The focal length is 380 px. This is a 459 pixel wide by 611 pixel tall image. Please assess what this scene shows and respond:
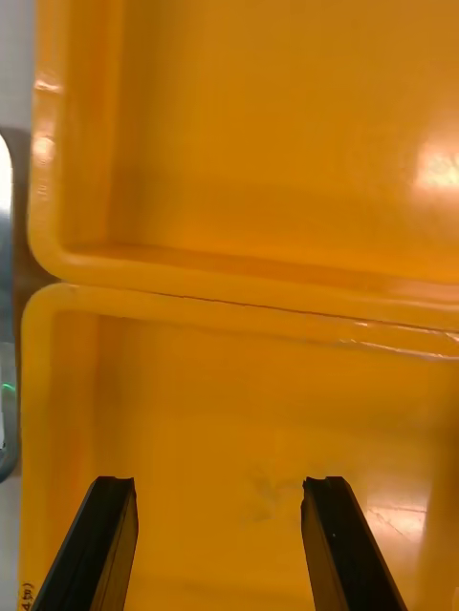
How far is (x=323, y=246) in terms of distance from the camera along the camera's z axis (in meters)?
0.253

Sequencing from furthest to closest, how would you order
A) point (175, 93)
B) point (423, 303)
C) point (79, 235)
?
point (175, 93), point (79, 235), point (423, 303)

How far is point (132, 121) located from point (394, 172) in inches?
6.82

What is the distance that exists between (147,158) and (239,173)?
61 mm

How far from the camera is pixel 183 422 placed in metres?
0.281

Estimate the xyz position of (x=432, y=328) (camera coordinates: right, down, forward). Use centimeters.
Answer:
(11.0, 1.2, 19.6)

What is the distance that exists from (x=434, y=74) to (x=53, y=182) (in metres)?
0.236

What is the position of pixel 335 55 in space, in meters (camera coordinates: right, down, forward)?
(0.071, -0.155, 0.232)

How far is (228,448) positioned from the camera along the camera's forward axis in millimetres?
283

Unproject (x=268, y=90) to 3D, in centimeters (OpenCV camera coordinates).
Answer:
(3.0, -13.6, 23.7)

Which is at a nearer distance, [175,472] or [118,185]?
[118,185]

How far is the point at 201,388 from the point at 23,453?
0.119 metres

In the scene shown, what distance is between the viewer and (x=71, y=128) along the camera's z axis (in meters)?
0.194

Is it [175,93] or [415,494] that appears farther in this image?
[415,494]

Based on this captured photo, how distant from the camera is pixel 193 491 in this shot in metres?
0.291

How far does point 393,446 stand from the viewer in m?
0.279

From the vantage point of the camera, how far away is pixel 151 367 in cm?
27.4

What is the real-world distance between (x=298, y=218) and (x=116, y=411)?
192 mm

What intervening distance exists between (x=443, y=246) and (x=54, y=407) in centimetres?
26.7

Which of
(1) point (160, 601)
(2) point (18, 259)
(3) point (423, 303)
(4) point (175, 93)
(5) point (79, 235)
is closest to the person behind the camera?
(3) point (423, 303)

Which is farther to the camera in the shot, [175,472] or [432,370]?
[175,472]

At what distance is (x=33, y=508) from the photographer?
225 millimetres

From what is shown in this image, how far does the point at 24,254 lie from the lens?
0.852ft
